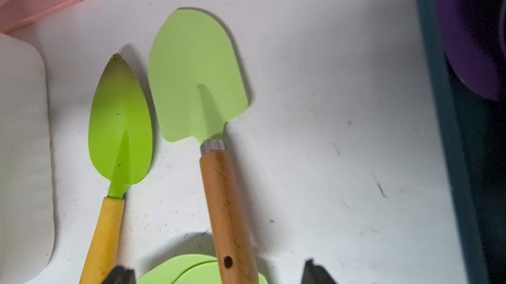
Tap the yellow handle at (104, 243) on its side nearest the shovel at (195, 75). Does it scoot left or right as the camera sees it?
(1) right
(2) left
2
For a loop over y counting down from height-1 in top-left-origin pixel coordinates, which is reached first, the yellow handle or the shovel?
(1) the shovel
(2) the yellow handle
2
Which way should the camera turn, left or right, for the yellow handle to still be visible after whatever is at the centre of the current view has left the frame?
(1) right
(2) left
2
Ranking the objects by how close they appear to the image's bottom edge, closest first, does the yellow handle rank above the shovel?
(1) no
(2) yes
2
